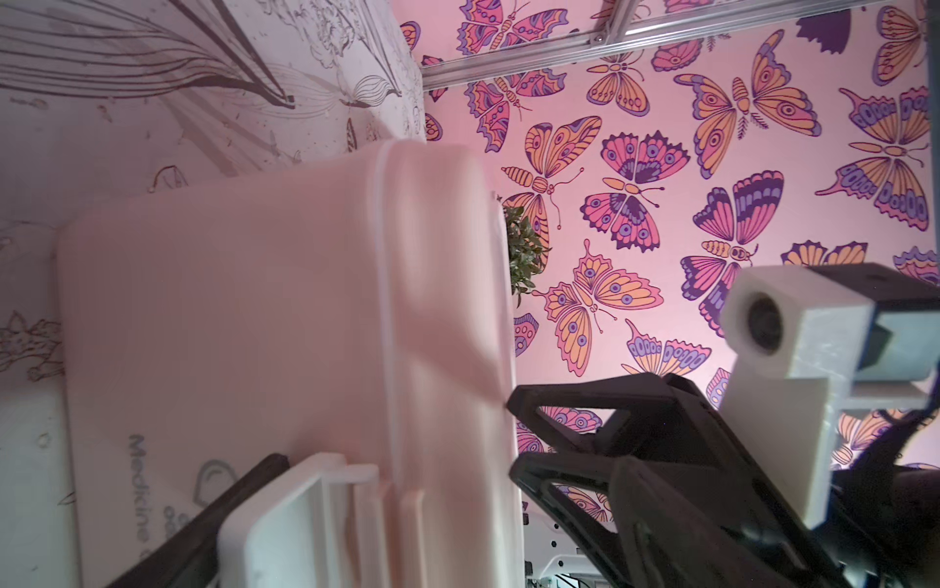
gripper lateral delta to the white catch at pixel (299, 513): left 1.3 inches
